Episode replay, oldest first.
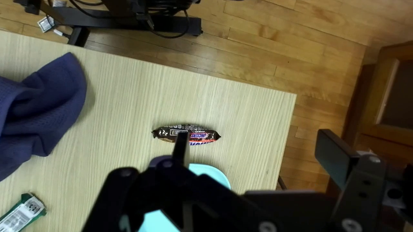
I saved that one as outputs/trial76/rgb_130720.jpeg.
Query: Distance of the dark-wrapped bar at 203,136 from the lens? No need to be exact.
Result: Around 45 cm.
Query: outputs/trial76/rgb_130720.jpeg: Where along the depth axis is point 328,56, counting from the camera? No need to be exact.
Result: I'd estimate 138 cm.
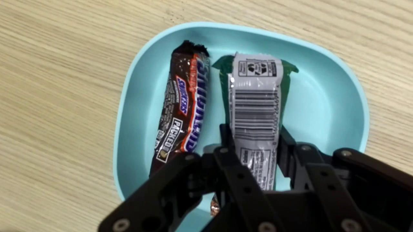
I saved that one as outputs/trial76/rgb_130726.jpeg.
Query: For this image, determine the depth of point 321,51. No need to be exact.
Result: Its depth is about 17 cm.
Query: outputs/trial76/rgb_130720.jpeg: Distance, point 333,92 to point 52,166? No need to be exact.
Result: Approximately 145 cm.
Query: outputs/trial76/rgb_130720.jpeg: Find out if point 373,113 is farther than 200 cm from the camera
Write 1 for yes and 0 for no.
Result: 0
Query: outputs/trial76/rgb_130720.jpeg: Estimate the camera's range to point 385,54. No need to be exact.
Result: That's 134 cm.
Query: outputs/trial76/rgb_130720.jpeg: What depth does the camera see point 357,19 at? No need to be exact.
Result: Estimated at 138 cm.
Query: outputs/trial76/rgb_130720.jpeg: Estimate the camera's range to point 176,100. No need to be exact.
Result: Approximately 45 cm.
